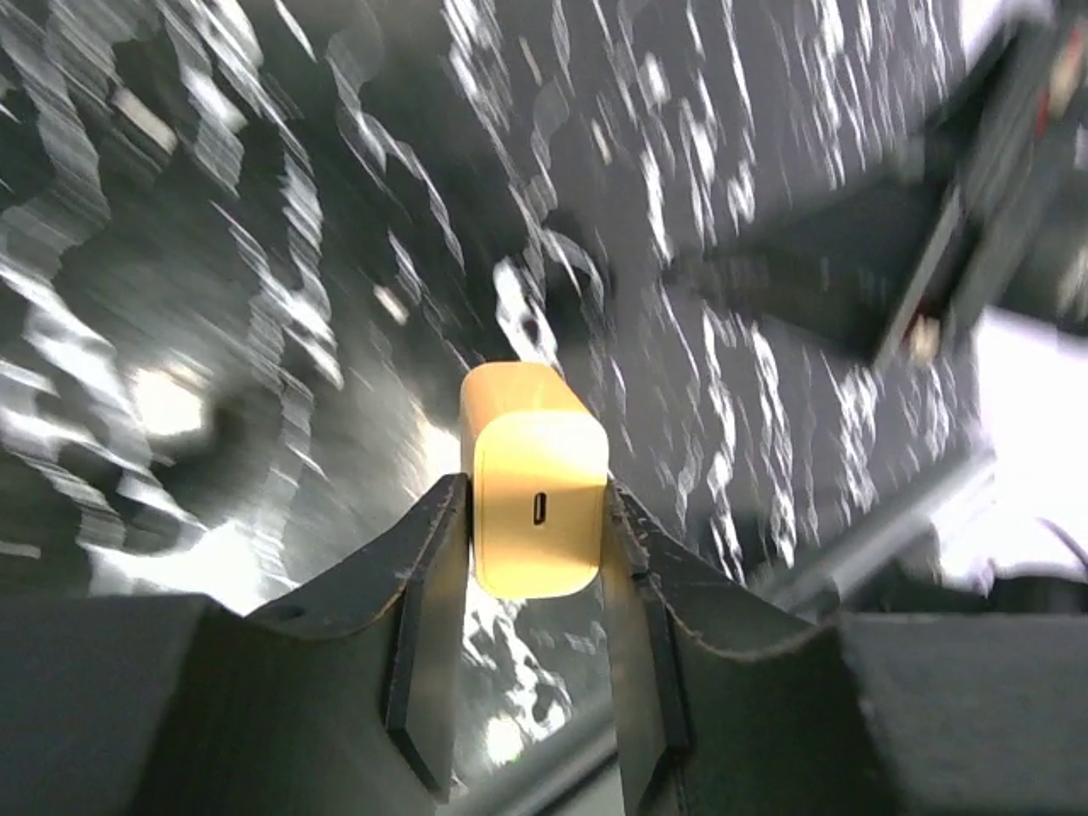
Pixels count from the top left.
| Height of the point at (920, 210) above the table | 15 centimetres |
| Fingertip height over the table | 11 centimetres |
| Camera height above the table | 22 centimetres |
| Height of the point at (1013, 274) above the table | 16 centimetres |
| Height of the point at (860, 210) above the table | 13 centimetres |
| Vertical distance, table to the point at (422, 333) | 0 centimetres |
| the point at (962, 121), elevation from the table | 16 centimetres |
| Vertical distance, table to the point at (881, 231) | 14 centimetres |
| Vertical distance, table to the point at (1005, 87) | 17 centimetres |
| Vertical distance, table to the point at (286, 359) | 0 centimetres |
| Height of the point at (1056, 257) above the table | 17 centimetres |
